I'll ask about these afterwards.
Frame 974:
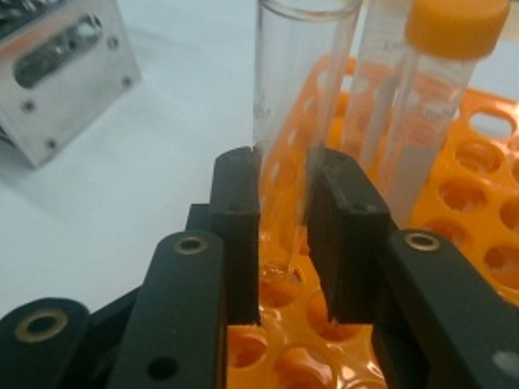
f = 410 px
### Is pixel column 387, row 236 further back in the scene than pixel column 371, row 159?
No.

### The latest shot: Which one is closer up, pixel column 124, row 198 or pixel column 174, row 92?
pixel column 124, row 198

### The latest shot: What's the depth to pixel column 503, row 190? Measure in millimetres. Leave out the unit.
157

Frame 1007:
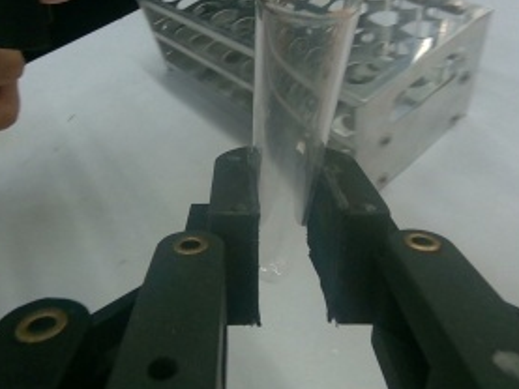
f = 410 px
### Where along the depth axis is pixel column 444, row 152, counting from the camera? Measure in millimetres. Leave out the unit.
254

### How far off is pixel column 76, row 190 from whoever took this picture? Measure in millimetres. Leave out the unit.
298

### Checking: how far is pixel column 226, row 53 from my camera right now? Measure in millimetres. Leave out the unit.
275

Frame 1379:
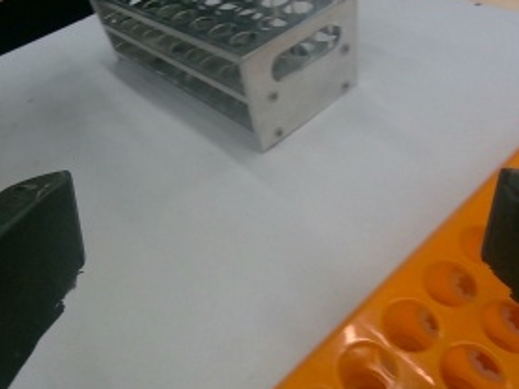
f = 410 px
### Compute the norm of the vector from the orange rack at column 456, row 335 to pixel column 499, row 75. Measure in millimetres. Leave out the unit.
236

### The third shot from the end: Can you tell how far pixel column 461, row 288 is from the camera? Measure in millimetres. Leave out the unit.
62

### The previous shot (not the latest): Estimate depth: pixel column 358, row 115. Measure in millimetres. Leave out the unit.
195

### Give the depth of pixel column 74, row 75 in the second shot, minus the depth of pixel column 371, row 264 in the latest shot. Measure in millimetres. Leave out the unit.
195

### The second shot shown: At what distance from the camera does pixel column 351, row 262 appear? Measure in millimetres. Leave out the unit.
78

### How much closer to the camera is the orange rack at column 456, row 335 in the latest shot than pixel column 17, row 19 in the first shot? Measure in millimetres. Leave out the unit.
80

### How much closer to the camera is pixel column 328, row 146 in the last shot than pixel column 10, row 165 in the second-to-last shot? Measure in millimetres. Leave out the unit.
53

